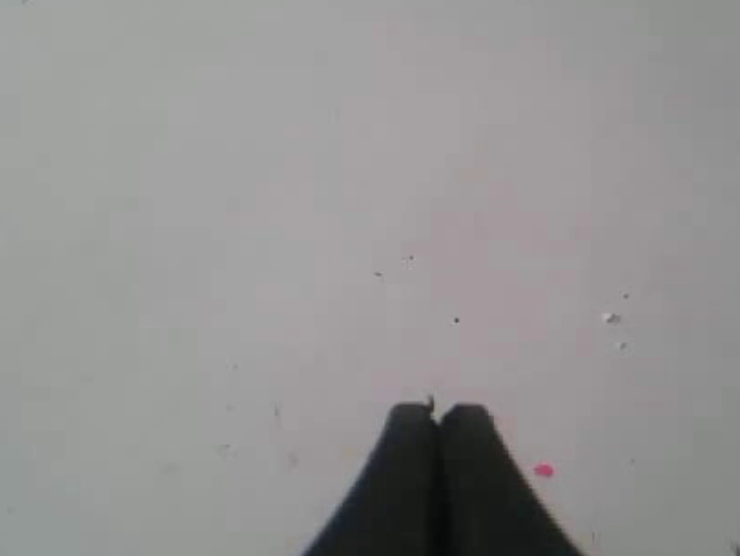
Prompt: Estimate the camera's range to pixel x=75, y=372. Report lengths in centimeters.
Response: 28.6 cm.

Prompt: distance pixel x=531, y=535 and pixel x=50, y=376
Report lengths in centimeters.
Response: 23.0 cm.

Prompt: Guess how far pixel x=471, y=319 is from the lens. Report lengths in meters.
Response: 0.306 m.

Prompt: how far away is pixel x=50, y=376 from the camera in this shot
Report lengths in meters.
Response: 0.285 m.

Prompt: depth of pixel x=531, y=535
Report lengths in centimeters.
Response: 8.5 cm.

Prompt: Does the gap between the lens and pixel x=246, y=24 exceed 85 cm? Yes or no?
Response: No.

